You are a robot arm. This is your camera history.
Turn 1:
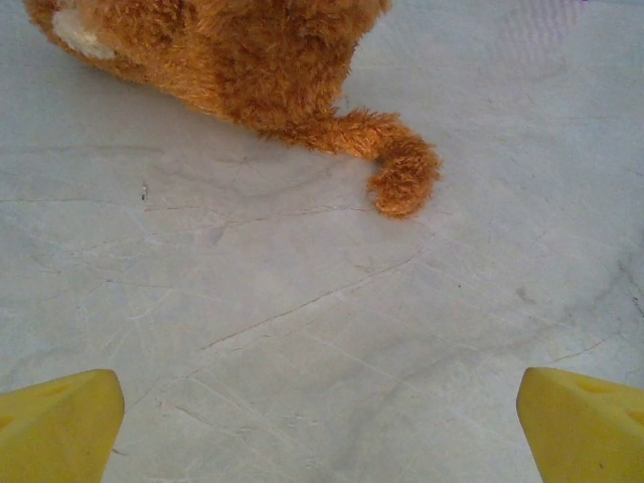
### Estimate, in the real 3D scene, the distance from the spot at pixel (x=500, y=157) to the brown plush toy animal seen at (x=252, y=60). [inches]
6.2 inches

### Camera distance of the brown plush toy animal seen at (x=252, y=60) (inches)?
6.4 inches

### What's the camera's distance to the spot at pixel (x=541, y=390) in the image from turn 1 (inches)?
3.4 inches

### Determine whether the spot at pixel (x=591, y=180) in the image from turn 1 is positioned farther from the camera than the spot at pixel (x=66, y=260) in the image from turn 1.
Yes

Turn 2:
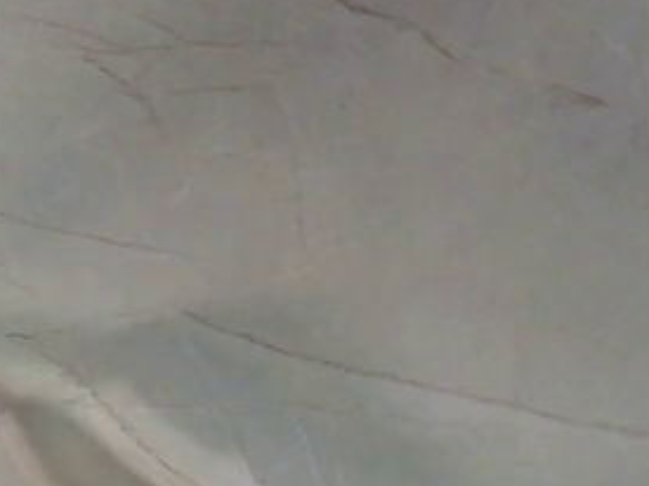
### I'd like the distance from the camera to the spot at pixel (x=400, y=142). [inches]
5.7 inches

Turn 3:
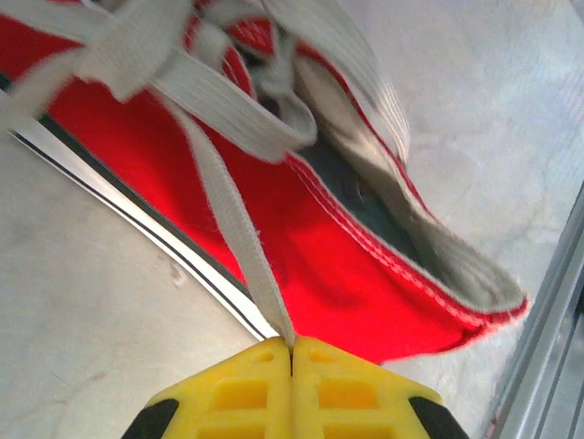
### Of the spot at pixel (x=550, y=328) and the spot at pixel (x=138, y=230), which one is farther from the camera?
The spot at pixel (x=550, y=328)

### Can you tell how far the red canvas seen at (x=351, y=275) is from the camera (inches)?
4.4 inches

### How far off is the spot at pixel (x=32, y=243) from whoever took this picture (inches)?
4.3 inches

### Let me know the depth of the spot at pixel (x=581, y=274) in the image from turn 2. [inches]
6.0 inches

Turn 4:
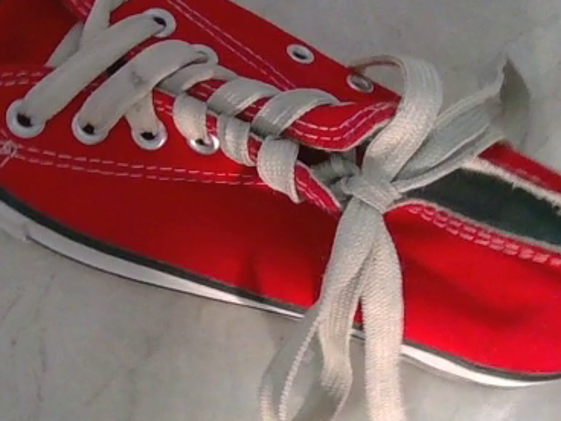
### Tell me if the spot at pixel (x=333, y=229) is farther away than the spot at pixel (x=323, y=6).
No

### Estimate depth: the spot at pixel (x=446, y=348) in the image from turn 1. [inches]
6.2 inches

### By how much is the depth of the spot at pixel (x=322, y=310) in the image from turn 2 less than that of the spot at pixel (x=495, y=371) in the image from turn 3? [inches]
2.5 inches

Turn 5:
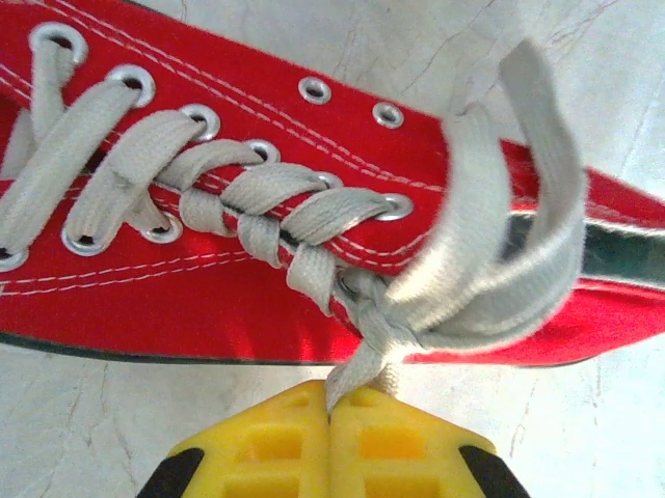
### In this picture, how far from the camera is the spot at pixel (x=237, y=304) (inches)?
4.0 inches

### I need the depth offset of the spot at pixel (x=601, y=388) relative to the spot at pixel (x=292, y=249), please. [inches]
3.1 inches

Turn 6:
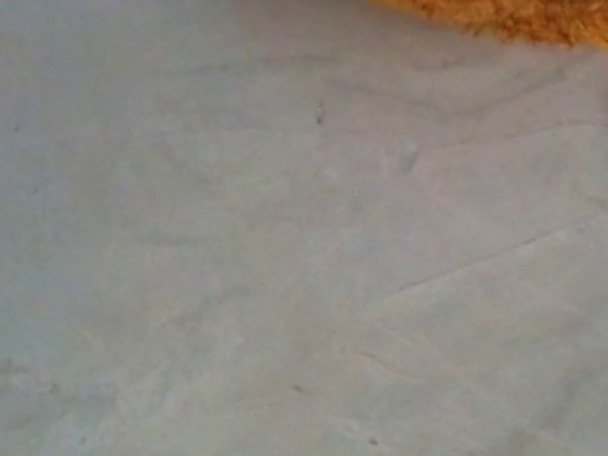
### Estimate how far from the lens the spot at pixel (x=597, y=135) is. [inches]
10.2 inches

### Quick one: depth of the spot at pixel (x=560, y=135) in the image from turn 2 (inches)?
5.8 inches

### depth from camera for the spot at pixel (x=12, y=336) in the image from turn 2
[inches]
5.5 inches

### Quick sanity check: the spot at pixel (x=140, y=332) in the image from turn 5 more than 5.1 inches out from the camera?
No

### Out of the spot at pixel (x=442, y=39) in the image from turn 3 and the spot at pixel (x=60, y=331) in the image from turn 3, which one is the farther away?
The spot at pixel (x=442, y=39) in the image from turn 3

